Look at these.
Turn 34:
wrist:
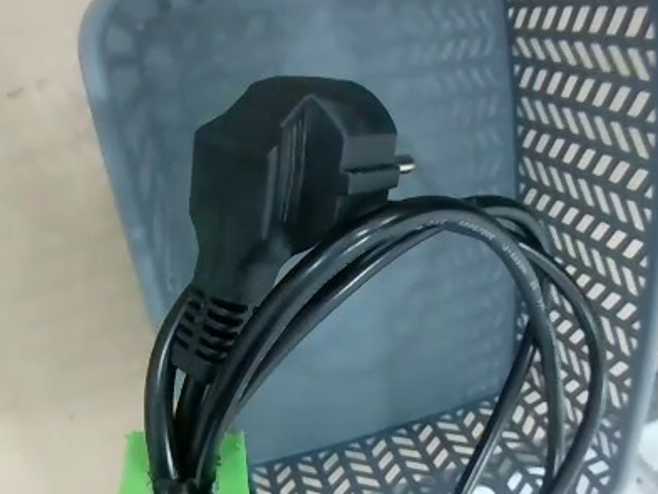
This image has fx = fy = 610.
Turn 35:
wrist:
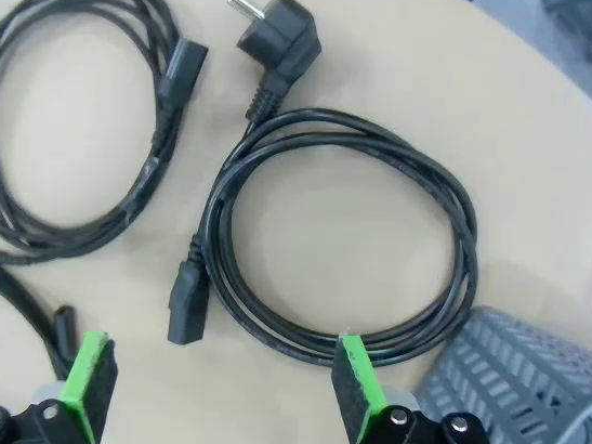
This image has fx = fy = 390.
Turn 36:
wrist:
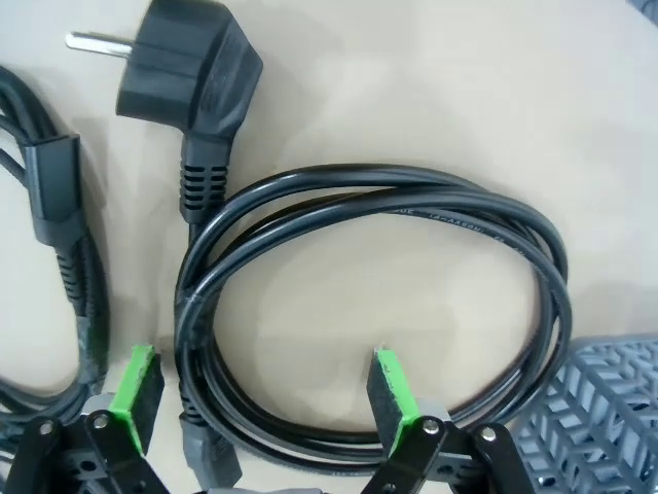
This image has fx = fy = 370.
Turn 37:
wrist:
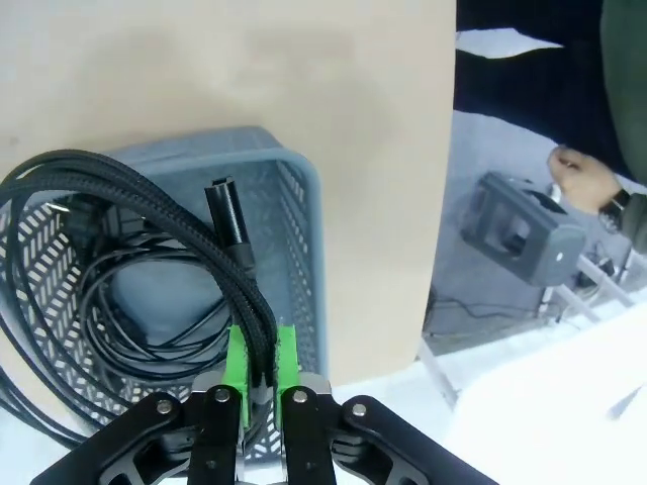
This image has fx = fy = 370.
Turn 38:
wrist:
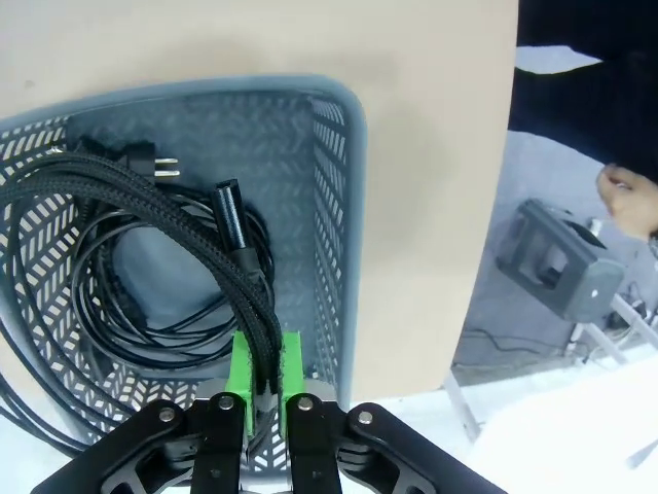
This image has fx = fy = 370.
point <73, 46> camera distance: 209 mm.
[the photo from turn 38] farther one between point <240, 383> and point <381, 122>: Point <381, 122>.
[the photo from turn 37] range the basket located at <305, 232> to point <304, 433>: 152 mm.
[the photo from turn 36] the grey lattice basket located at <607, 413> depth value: 119 mm.
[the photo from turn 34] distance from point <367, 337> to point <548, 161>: 149 mm.
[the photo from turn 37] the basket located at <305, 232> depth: 225 mm.
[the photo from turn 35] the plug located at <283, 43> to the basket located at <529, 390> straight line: 203 mm.
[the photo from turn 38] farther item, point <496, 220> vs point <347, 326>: Point <496, 220>.
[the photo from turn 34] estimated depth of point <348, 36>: 300 mm.
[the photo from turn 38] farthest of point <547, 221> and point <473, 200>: Point <547, 221>.
